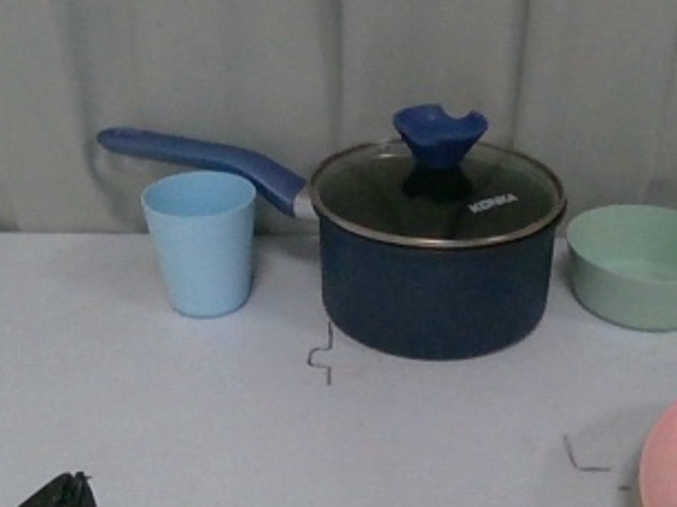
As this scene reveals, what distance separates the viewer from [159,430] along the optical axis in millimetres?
513

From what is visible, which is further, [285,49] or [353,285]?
[285,49]

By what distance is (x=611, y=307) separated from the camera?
601 mm

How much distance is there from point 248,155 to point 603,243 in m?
0.273

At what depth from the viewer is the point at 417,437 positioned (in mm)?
502

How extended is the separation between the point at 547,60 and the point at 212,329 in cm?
29.6

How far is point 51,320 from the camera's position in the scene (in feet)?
2.021

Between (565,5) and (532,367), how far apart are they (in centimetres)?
24.1

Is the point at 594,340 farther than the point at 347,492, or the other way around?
the point at 594,340

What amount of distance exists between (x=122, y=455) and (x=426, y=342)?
199 millimetres

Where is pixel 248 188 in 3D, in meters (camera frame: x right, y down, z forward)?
(-0.064, -0.046, 0.631)

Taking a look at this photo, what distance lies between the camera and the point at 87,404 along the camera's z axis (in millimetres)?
536

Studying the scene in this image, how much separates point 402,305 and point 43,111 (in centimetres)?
30.6

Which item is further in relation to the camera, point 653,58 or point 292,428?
point 653,58

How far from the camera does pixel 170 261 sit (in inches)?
23.47

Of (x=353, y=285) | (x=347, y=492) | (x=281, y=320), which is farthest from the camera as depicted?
(x=281, y=320)

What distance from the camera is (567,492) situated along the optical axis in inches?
18.06

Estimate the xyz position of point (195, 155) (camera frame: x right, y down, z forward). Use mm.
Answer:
(-103, -70, 643)

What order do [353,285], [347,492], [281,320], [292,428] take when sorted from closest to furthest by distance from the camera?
[347,492]
[292,428]
[353,285]
[281,320]

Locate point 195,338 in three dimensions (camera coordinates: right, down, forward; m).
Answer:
(-0.097, 0.058, 0.595)

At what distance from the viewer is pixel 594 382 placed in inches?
21.51

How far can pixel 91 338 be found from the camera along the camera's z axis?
59.6 cm

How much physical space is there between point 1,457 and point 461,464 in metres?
0.260
